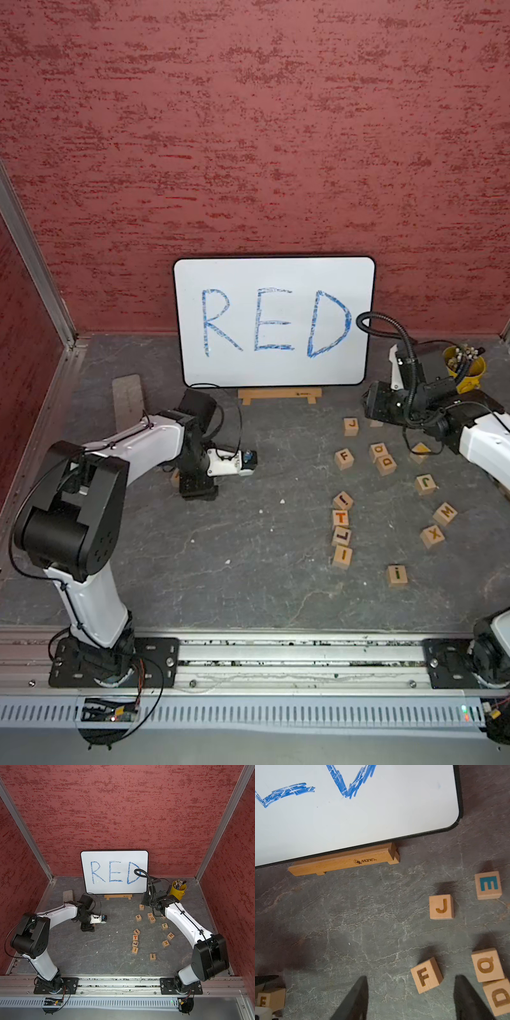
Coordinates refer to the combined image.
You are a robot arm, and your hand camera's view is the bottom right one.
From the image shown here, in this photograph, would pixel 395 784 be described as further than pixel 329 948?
No

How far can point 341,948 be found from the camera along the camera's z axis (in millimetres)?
342

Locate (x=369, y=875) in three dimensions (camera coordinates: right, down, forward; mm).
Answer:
(-21, -29, 341)

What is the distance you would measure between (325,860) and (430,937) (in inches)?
7.72

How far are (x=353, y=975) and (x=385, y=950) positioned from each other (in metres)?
0.07

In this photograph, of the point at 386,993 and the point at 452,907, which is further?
the point at 386,993

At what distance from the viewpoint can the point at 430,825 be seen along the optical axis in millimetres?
236

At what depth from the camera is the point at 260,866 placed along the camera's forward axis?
1.295 feet

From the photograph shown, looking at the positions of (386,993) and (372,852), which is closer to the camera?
(372,852)

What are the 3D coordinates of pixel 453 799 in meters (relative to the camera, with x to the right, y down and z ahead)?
(0.082, -0.100, 0.202)

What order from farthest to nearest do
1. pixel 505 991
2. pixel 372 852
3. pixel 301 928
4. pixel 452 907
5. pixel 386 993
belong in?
pixel 301 928
pixel 386 993
pixel 372 852
pixel 452 907
pixel 505 991

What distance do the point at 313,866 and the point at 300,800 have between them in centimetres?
10.0

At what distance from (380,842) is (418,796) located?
8.8cm

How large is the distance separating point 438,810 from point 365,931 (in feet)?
0.69

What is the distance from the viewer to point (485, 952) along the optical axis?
0.693 ft

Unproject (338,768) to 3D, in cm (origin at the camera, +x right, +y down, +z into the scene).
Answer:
(-4.6, -12.6, 20.7)

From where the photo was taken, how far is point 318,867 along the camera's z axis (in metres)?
0.32

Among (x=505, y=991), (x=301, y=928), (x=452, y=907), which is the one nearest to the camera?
(x=505, y=991)

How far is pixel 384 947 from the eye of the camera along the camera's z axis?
1.004 ft

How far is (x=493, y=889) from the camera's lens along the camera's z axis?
217 millimetres

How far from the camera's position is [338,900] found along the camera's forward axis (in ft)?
1.19

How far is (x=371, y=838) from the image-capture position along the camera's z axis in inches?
10.89

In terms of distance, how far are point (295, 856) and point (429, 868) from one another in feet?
0.76
